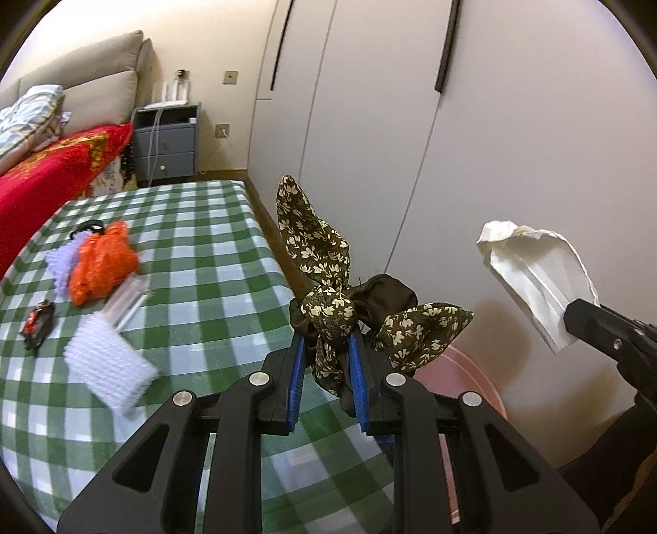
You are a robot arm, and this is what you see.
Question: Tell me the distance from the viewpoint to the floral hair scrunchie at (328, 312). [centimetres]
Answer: 10.4 centimetres

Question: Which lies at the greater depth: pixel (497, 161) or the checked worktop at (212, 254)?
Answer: the checked worktop at (212, 254)

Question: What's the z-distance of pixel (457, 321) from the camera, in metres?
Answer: 0.110 metres

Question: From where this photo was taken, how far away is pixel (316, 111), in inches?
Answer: 22.9 inches

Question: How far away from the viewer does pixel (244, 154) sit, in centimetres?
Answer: 141.1 centimetres

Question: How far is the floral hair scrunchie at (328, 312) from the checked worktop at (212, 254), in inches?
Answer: 10.3 inches

